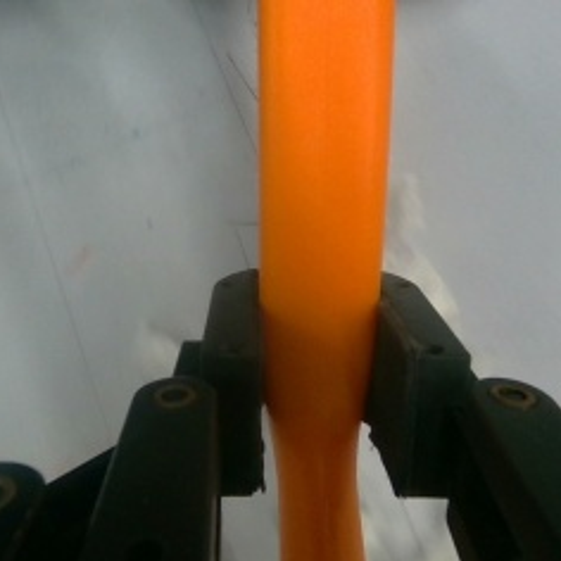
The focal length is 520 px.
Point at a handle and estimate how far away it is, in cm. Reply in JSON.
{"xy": [324, 215], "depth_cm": 8.4}
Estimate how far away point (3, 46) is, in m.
0.226
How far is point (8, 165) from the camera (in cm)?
21.7
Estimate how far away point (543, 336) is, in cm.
19.1
